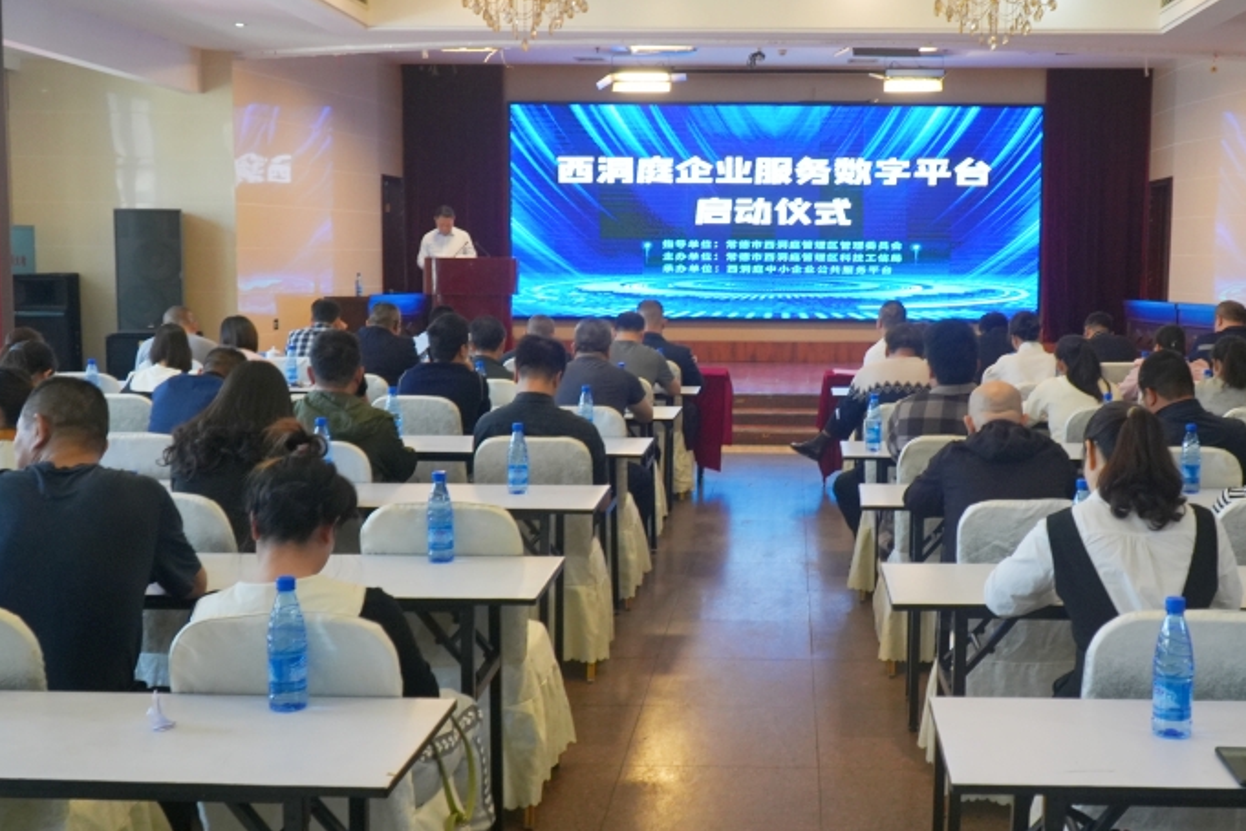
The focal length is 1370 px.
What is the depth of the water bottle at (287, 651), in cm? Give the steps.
Edges: (287, 574), (287, 711)
True size ~ 23.9 cm
Apparent size = 711 - 574 = 137 px
Depth = focal length * true size / apparent size = 1370 * 23.9 / 137 = 239.0 cm
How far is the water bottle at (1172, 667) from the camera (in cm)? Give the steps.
Edges: (1176, 595), (1172, 739)
True size ~ 24.2 cm
Apparent size = sqrt((1176 - 1172)**2 + (739 - 595)**2) = 144 px
Depth = focal length * true size / apparent size = 1370 * 24.2 / 144 = 230.2 cm
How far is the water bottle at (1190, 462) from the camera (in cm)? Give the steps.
Edges: (1190, 421), (1190, 494)
True size ~ 24.8 cm
Apparent size = 494 - 421 = 73 px
Depth = focal length * true size / apparent size = 1370 * 24.8 / 73 = 465.4 cm
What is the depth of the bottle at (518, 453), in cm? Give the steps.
Edges: (518, 422), (518, 494)
True size ~ 24.1 cm
Apparent size = 494 - 422 = 72 px
Depth = focal length * true size / apparent size = 1370 * 24.1 / 72 = 458.6 cm
